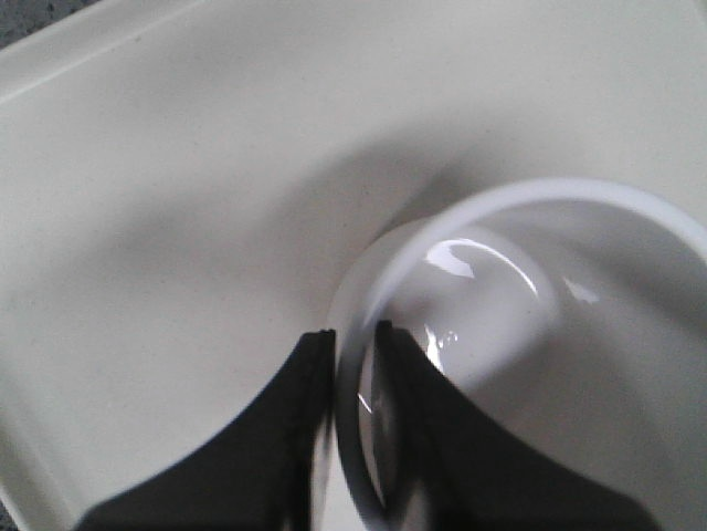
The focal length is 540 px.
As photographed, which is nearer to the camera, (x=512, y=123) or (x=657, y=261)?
(x=657, y=261)

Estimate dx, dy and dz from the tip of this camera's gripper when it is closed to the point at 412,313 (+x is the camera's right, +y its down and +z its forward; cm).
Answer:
(2.0, -0.9, 7.1)

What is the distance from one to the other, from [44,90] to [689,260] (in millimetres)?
186

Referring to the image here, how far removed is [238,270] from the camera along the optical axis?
182mm

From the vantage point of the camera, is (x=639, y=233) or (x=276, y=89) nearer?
(x=639, y=233)

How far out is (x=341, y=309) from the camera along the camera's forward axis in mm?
182

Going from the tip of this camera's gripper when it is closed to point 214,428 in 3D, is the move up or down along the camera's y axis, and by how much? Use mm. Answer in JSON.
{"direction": "down", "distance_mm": 28}

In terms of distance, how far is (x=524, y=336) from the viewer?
0.630ft

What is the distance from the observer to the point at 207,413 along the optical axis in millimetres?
181

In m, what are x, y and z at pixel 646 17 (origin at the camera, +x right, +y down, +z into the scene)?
(0.108, -0.084, 0.203)

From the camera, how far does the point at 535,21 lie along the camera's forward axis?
7.75 inches

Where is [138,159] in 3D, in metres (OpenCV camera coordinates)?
(-0.070, -0.027, 0.178)

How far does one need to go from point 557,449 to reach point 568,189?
0.097 metres

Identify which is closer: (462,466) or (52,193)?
(462,466)

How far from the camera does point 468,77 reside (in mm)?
193

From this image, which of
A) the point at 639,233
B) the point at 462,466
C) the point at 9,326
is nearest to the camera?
the point at 462,466

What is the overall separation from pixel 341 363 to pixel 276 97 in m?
0.110

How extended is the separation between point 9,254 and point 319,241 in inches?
3.83

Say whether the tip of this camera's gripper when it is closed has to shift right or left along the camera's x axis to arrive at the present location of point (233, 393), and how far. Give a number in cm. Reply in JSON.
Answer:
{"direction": "left", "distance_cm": 4.0}

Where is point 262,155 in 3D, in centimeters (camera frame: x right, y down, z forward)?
(-3.1, -3.0, 18.3)

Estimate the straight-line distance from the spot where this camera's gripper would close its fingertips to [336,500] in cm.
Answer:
9.0

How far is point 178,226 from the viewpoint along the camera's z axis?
0.588 feet

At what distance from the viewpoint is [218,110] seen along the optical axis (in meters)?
0.181

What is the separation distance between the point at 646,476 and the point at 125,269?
0.161 metres

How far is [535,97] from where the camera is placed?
0.197m

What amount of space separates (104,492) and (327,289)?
9.6 cm

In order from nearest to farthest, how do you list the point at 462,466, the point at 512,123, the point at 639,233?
the point at 462,466 < the point at 639,233 < the point at 512,123
